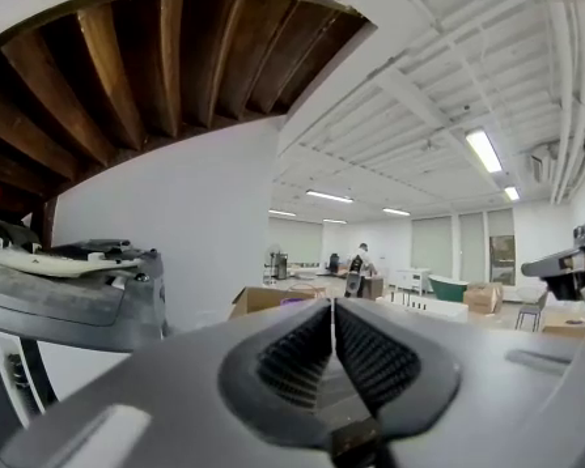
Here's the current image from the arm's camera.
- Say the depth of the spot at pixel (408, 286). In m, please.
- ~5.33 meters
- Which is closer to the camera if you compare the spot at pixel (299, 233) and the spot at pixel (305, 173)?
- the spot at pixel (305, 173)
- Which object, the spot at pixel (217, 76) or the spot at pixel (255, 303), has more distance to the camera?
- the spot at pixel (255, 303)
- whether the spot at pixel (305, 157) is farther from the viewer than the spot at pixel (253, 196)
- yes
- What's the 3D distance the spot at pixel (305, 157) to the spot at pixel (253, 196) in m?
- ~1.43 meters
